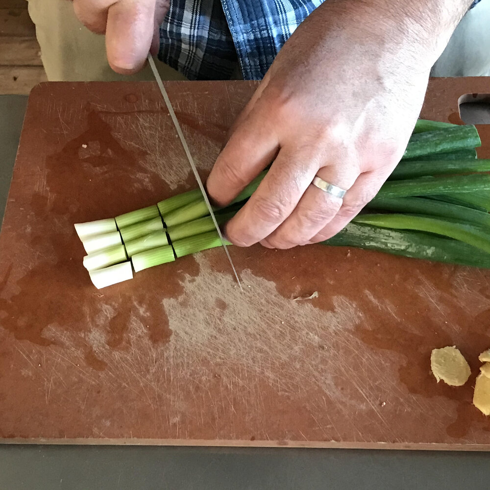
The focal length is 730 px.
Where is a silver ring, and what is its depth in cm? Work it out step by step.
Pixel: (329, 187)
Edge pixels: (313, 180), (344, 195)
Size in the image = sqrt((344 - 313)**2 + (195 - 180)**2) = 34 px
Real size ~ 2.1 cm
Distance from the camera = focal length * real size / size in the image = 730 * 2.1 / 34 = 45.1 cm
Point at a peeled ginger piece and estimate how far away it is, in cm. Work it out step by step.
Pixel: (450, 366)
Edge pixels: (432, 350), (466, 381)
Size in the image = sqrt((466 - 432)**2 + (381 - 350)**2) = 46 px
Real size ~ 3.1 cm
Distance from the camera = focal length * real size / size in the image = 730 * 3.1 / 46 = 49.2 cm
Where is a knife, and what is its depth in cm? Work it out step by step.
Pixel: (191, 160)
Edge pixels: (150, 54), (242, 289)
Size in the image = sqrt((242 - 150)**2 + (289 - 54)**2) = 252 px
Real size ~ 17.3 cm
Distance from the camera = focal length * real size / size in the image = 730 * 17.3 / 252 = 50.1 cm
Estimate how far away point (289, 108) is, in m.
0.43
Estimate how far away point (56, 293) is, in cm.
51.7
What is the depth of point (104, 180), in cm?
55.8
